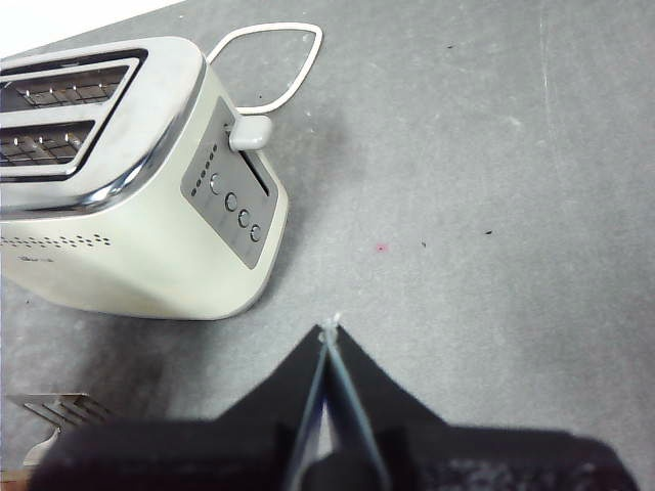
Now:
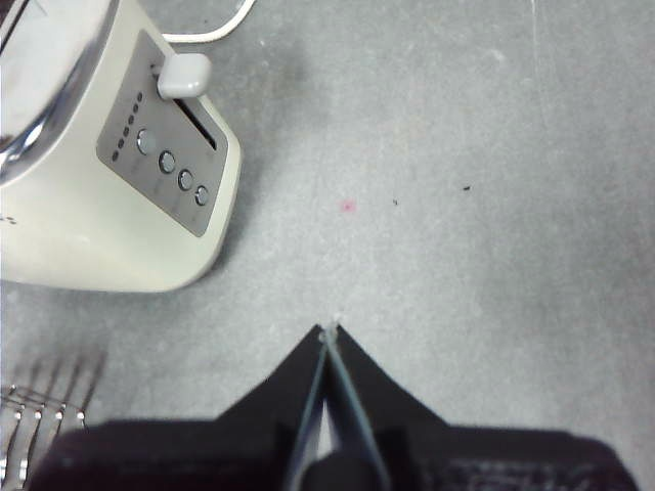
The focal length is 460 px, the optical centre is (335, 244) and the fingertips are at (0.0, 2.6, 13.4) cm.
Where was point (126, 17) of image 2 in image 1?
[208, 87]
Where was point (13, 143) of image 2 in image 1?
[117, 179]
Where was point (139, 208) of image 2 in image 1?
[206, 238]
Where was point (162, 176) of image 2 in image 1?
[226, 213]
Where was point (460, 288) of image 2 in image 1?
[484, 320]
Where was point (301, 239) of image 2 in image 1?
[339, 276]
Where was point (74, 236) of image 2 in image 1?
[152, 260]
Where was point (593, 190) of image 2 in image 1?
[604, 234]
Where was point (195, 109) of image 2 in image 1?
[254, 161]
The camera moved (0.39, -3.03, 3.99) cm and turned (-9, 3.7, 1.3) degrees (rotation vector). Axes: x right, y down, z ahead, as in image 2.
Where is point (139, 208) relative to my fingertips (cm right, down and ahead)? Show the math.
In image 1: (206, 238)
Lens distortion: small
Without the rotation = (206, 238) rotated by (9, -3.7, -1.3) degrees = (170, 167)
Shift in y = 167 - 208 = -41 px
Pixels from centre = 167 - 244 = -77 px
Depth = (focal length × move down - pixels from centre × move ahead) / shift = (460 × (-3.03) - (-77) × 3.99) / (-41) = (-1393.8 - (-307.23)) / (-41) = -1086.57 / (-41) = 26.5 cm
Right of the camera = (x - centre x) × depth / focal length = (139 - 335) × 26.5 / 460 = -11.3 cm
Down from the camera = (y - centre y) × depth / focal length = (208 - 244) × 26.5 / 460 = -2.1 cm
Offset = (right, down, depth) - fingertips = (-11.3, -2.1, 26.5) - (0.0, 2.6, 13.4) = (-11.3, -4.7, 13.1) cm
If I closed now, would that point be between the fingertips? no
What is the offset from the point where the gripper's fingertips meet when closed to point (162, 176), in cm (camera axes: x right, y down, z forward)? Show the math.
In image 1: (226, 213)
Lens distortion: small
Without the rotation = (226, 213) rotated by (9, -3.7, -1.3) degrees = (190, 141)
Shift in y = 141 - 176 = -35 px
Pixels from centre = 141 - 244 = -103 px
Depth = (focal length × move down - pixels from centre × move ahead) / shift = (460 × (-3.03) - (-103) × 3.99) / (-35) = (-1393.8 - (-410.97)) / (-35) = -982.83 / (-35) = 28.1 cm
Right of the camera = (x - centre x) × depth / focal length = (162 - 335) × 28.1 / 460 = -10.6 cm
Down from the camera = (y - centre y) × depth / focal length = (176 - 244) × 28.1 / 460 = -4.2 cm
Offset = (right, down, depth) - fingertips = (-10.6, -4.2, 28.1) - (0.0, 2.6, 13.4) = (-10.6, -6.8, 14.7) cm
If I closed now, would that point be between the fingertips? no
